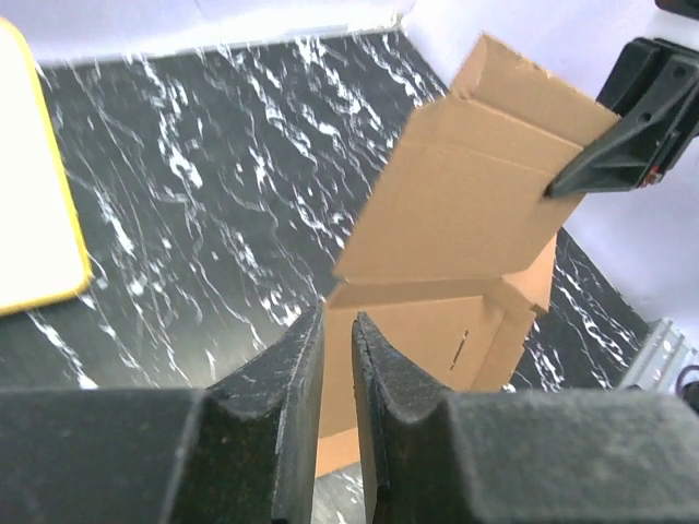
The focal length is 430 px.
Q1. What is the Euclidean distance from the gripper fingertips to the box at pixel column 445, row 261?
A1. Something like 19.4 cm.

